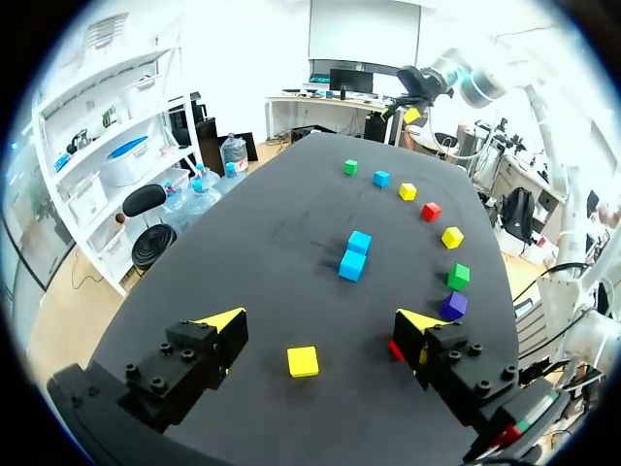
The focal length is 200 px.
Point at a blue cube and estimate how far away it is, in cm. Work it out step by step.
Position in the image: (352, 262)
Edge pixels: (347, 278), (356, 252)
Span in the image = sqrt((356 - 347)^2 + (278 - 252)^2) = 28 px
Actual span: about 4.0 cm
Depth = focal length * actual span / span in the image = 200 * 4.0 / 28 = 28.6 cm
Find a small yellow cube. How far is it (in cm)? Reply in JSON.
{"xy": [408, 191], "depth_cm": 44.4}
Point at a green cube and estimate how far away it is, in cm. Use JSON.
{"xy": [458, 282], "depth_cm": 27.2}
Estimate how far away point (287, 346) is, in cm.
22.4
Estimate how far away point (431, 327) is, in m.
0.071
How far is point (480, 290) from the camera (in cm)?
27.8
